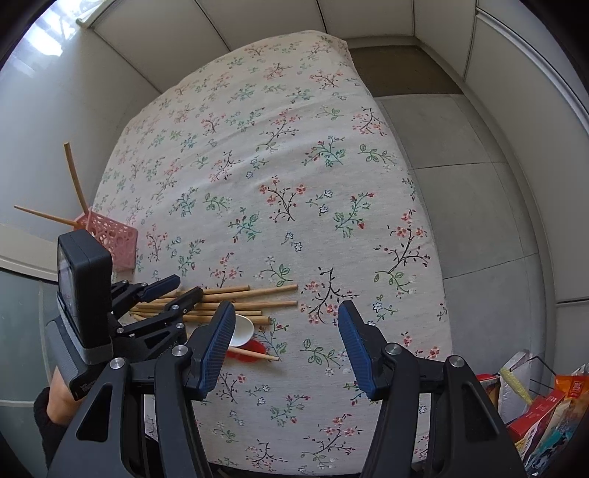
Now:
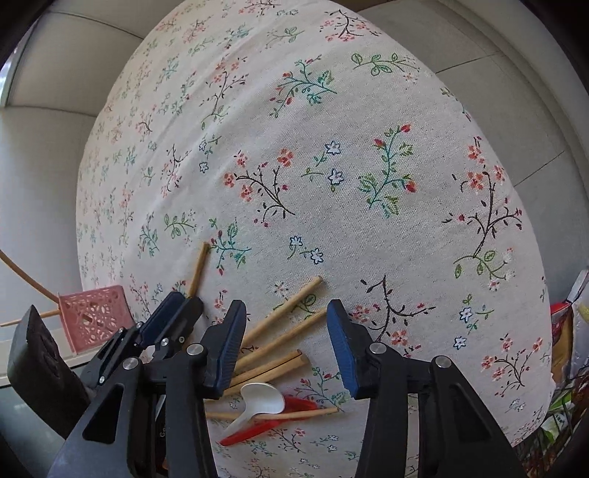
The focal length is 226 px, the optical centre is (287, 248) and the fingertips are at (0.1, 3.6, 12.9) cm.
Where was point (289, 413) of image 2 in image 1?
[244, 350]
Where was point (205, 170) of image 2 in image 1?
[250, 177]
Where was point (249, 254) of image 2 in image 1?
[259, 235]
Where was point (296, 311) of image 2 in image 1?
[274, 276]
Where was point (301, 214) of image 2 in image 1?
[298, 221]
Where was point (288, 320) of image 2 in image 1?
[267, 281]
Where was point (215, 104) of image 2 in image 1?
[270, 138]
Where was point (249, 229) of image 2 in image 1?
[265, 221]
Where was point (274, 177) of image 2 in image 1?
[290, 197]
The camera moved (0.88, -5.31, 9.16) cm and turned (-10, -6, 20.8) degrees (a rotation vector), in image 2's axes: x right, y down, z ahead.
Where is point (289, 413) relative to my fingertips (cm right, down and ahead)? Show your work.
Match in image 1: (244, 350)
Lens distortion: too large to triangulate
Estimated depth ≈ 13.7 cm
Right of the camera ≈ 0.1 cm
Down from the camera ≈ 12.4 cm
From the fingertips = (right, down, depth) − fingertips = (0.1, 12.4, 13.7) − (0.1, 3.6, 12.9) = (0.0, 8.8, 0.8) cm
Between the fingers? no
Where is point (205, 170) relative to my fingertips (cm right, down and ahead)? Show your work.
Match in image 1: (250, 177)
Lens distortion: small
Corrected for the turn = (250, 177) rotated by (10, 6, -20.8) degrees = (241, 148)
Shift in x = 241 − 205 = 36 px
Pixels from centre = 241 − 287 = -46 px
Depth = (focal length × move right − pixels from centre × move ahead) ÷ shift = (226 × 0.88 − (-46) × 9.16) ÷ 36 = (198.88 − (-421.36)) ÷ 36 = 620.24 ÷ 36 = 17.2 cm
Right of the camera ≈ -6.9 cm
Down from the camera ≈ -6.5 cm
From the fingertips = (right, down, depth) − fingertips = (-6.9, -6.5, 17.2) − (0.1, 3.6, 12.9) = (-7.0, -10.1, 4.3) cm
Between the fingers? no
